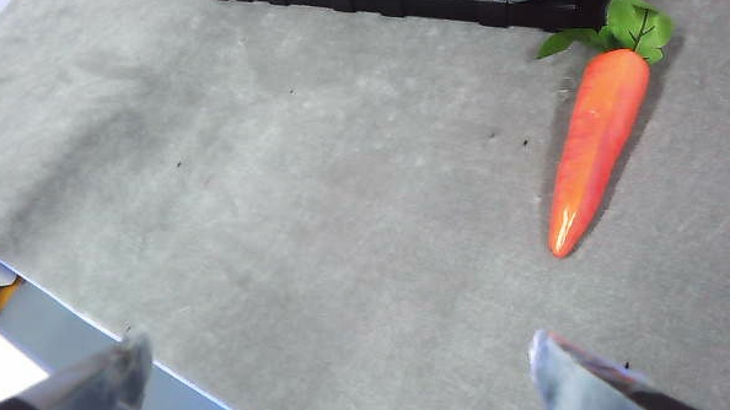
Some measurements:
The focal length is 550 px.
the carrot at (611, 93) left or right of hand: right
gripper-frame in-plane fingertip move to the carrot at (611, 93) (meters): 0.163 to the right / 0.033 up
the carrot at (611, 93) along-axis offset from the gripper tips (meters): 0.236
